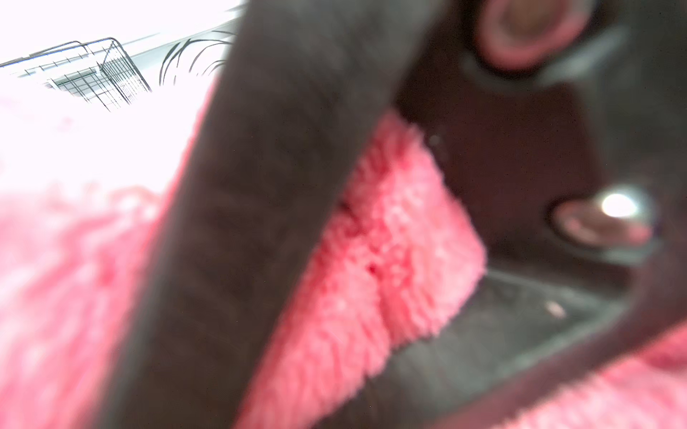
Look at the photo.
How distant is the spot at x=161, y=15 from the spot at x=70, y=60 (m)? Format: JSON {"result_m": 0.190}
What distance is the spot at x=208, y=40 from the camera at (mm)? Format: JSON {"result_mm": 549}
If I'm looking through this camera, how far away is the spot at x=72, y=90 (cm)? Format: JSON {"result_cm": 39.6}
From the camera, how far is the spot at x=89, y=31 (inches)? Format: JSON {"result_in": 16.3}
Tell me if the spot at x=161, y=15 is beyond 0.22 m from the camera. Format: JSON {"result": true}
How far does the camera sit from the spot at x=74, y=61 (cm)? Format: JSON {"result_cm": 38.3}
